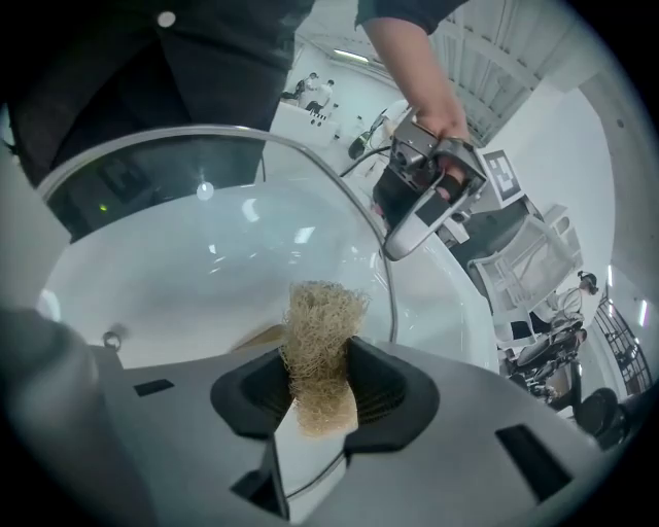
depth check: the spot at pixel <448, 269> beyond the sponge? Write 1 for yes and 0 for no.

1

